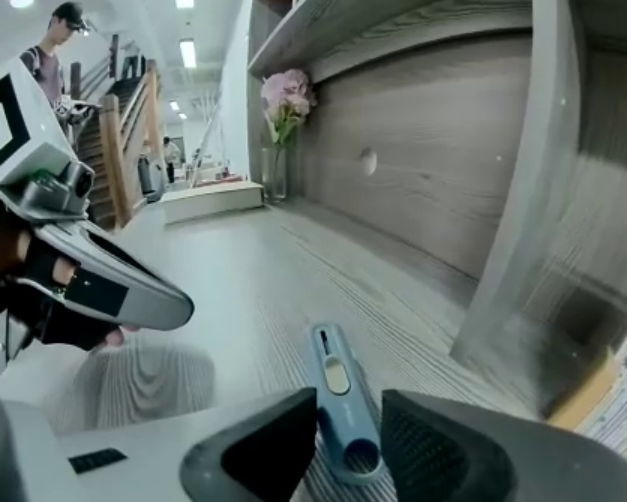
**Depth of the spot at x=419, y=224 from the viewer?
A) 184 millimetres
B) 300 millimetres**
B

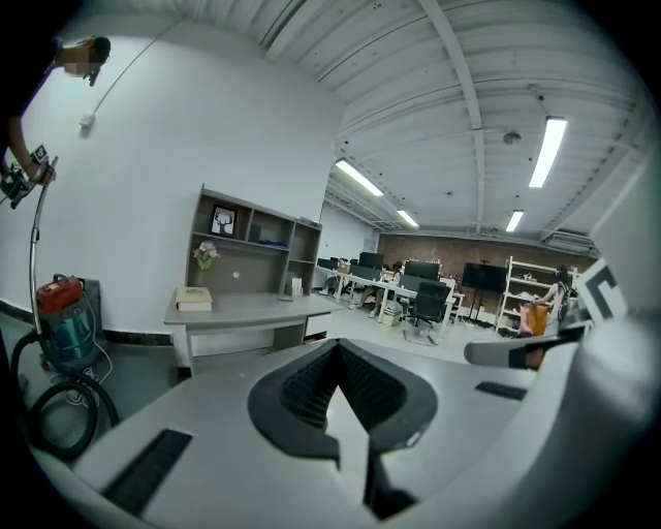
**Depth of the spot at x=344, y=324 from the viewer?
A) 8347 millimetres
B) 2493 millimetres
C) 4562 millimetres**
B

